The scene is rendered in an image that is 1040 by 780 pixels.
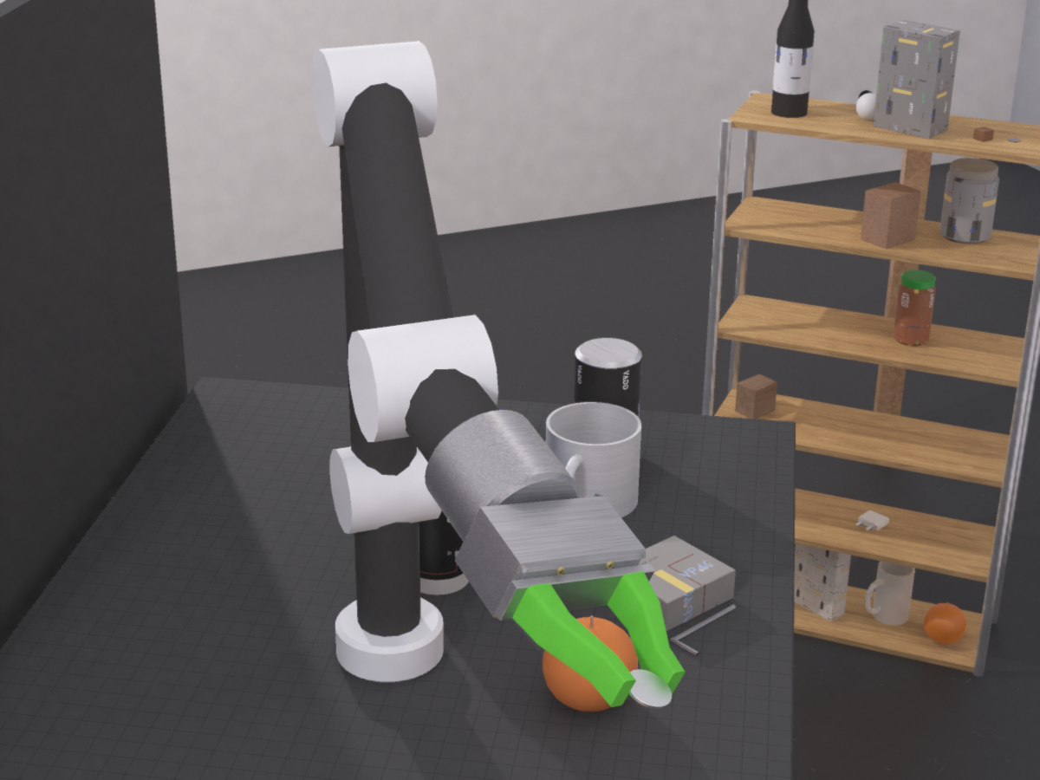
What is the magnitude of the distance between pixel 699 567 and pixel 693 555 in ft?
0.067

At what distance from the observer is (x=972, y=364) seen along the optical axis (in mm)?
2831

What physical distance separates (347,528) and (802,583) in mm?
1974

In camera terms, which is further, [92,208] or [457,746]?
[92,208]

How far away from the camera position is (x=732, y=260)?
480.2cm

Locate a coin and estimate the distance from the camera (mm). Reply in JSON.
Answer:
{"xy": [650, 690], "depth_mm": 867}

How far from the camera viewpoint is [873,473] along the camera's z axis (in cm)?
368.4

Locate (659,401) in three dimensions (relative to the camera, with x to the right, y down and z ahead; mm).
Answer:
(329, 27, 3989)

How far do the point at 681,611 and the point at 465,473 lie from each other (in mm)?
567

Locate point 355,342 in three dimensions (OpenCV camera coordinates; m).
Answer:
(-0.098, -0.028, 1.013)

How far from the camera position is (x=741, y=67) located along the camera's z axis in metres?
5.138

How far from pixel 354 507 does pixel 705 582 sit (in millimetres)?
338

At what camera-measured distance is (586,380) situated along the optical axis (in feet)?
5.469

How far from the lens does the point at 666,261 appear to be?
479.1 cm

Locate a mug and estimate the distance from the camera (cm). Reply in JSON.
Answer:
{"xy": [599, 460], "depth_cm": 158.9}

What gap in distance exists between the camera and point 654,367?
163.62 inches

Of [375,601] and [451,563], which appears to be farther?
[451,563]

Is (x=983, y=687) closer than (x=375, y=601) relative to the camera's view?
No

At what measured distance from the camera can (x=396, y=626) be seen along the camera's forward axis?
1.378m
